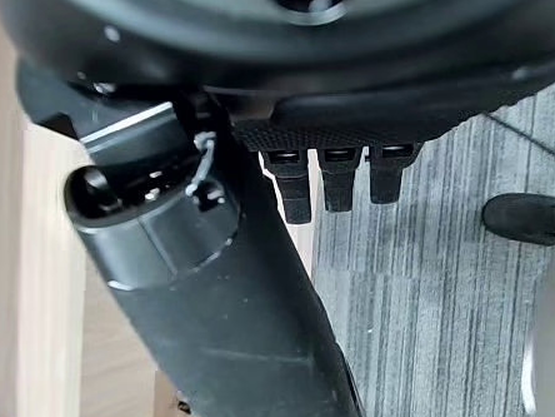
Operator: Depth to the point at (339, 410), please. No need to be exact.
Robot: I'd estimate 88 mm.
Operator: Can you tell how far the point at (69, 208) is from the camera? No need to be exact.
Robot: Its depth is about 67 mm.
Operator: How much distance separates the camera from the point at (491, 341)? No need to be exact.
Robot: I'd estimate 543 mm.
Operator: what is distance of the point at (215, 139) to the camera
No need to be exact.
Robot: It's 67 mm away.
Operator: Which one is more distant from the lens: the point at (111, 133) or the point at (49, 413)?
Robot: the point at (49, 413)
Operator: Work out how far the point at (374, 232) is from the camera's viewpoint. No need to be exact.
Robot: Maybe 653 mm.
